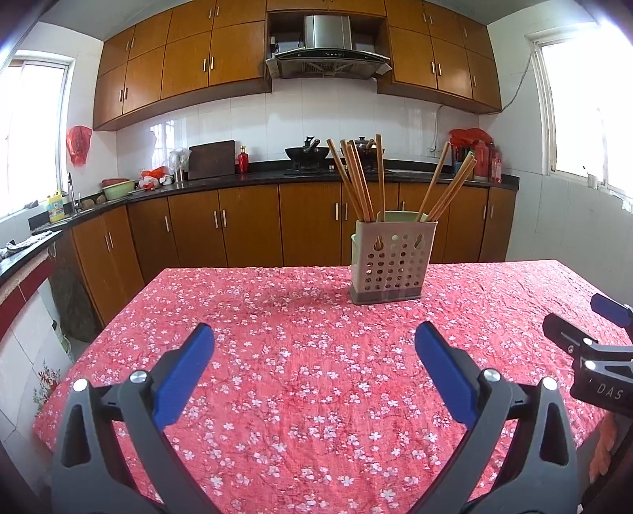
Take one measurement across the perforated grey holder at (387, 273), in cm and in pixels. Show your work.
Actual size ≈ 15.5 cm
Opposite edges: (391, 300), (395, 211)
Apparent size = √((395 − 391)² + (300 − 211)²) = 89 px
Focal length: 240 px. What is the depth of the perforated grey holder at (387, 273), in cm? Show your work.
Depth = focal length × actual size ÷ apparent size = 240 × 15.5 ÷ 89 = 41.8 cm
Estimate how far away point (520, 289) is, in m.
0.405
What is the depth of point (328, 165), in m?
1.658
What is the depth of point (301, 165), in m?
1.625
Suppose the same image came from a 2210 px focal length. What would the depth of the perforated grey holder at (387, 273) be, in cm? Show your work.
Depth = focal length × actual size ÷ apparent size = 2210 × 15.5 ÷ 89 = 384.9 cm
